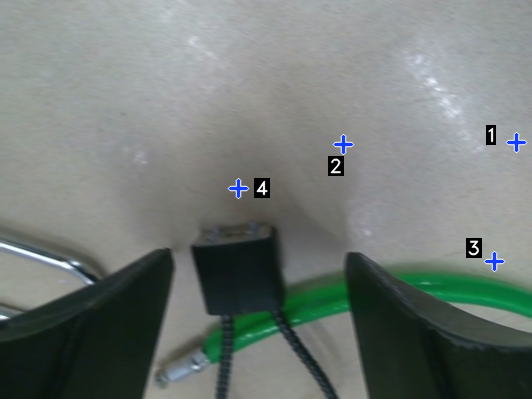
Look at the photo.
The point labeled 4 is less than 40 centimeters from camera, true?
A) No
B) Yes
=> B)
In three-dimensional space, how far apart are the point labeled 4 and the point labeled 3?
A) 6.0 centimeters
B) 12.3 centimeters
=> B)
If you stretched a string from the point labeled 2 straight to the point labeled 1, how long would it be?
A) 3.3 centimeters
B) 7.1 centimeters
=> B)
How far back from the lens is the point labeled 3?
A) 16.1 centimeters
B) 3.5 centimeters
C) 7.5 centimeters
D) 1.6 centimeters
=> A)
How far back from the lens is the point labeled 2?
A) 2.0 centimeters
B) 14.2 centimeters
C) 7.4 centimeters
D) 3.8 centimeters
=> B)
